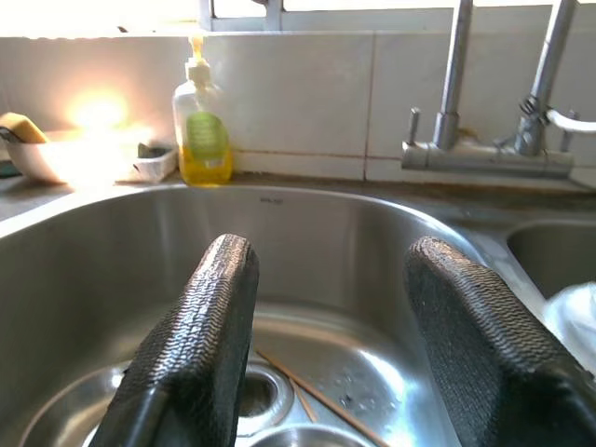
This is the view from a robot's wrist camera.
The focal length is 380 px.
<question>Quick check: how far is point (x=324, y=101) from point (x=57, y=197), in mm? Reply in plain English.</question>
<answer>From point (x=324, y=101) to point (x=57, y=197) it is 349 mm.</answer>
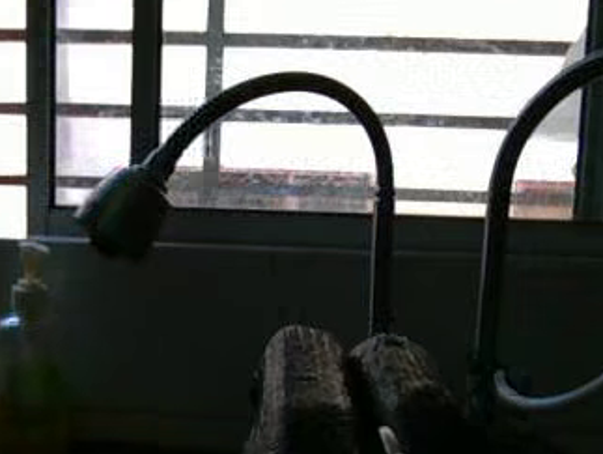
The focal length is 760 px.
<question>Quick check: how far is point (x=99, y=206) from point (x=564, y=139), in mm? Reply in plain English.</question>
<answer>From point (x=99, y=206) to point (x=564, y=139) it is 483 mm.</answer>
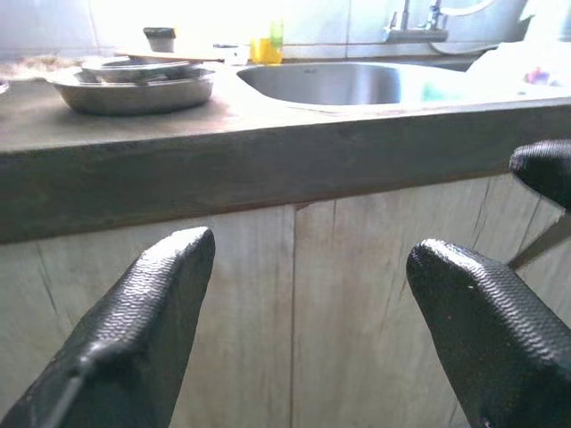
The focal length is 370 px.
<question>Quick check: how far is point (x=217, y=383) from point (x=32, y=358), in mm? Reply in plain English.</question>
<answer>From point (x=217, y=383) to point (x=32, y=358) it is 225 mm.</answer>
